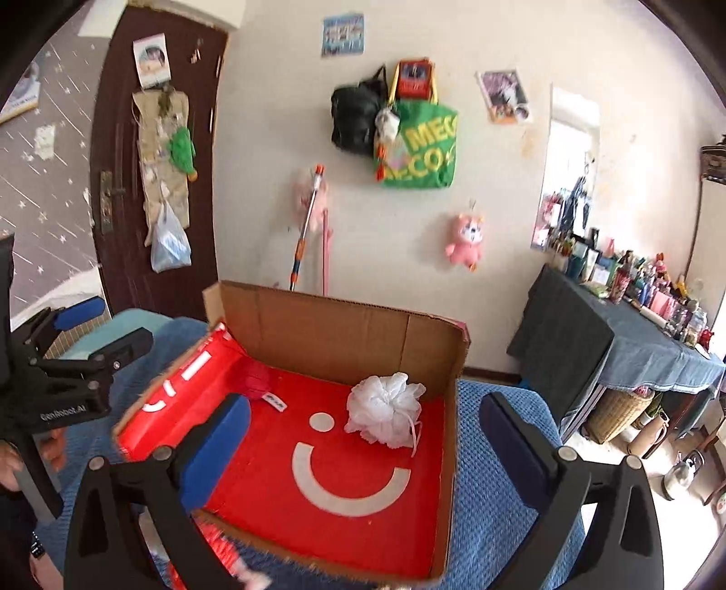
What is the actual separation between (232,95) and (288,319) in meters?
1.50

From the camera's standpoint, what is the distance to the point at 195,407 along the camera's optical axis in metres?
0.31

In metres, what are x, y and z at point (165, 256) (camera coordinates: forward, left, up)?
(0.985, 0.875, 0.260)

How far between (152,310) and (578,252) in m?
2.02

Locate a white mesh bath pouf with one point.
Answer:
[386,409]

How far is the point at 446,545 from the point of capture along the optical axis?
15.0 cm

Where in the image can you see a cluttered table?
(635, 336)

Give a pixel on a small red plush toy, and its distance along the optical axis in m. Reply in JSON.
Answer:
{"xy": [257, 378], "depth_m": 0.357}

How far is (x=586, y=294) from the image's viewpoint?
818mm

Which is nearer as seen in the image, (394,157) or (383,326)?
(383,326)

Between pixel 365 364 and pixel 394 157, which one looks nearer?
pixel 365 364

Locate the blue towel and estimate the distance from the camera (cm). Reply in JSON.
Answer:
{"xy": [499, 499], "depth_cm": 24.0}

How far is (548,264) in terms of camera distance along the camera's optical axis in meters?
1.12

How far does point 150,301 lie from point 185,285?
256 mm

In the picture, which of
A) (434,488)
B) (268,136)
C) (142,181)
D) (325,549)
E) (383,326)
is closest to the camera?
(325,549)

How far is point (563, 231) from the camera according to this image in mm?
1037

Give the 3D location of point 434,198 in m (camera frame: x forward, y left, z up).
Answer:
(1.128, -0.314, 0.516)

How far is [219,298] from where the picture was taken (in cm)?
38.2

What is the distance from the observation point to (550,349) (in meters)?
0.93

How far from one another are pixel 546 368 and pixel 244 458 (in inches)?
43.59

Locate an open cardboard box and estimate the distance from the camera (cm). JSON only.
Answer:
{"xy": [344, 336], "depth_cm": 36.0}

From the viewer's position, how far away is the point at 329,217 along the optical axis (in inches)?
50.03
